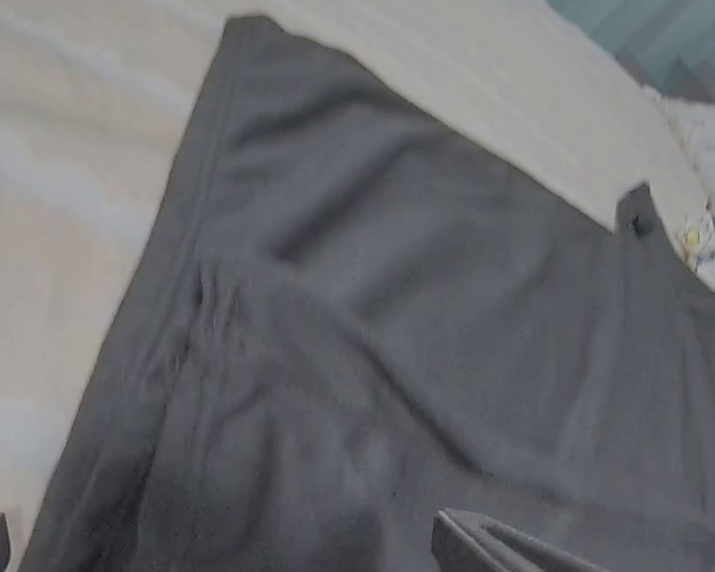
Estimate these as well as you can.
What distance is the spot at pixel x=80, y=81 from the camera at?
The spot at pixel x=80, y=81 has a depth from the camera of 15.6 centimetres.
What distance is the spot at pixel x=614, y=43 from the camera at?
The spot at pixel x=614, y=43 has a depth from the camera of 156.7 centimetres.
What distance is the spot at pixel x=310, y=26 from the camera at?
The spot at pixel x=310, y=26 has a depth from the camera of 28.5 centimetres.
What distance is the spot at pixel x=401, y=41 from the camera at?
The spot at pixel x=401, y=41 has a depth from the camera of 35.8 centimetres.
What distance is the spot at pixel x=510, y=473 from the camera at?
The spot at pixel x=510, y=473 has a depth from the camera of 18.5 centimetres.
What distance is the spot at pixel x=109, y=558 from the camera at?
The spot at pixel x=109, y=558 has a depth from the camera of 8.9 centimetres.
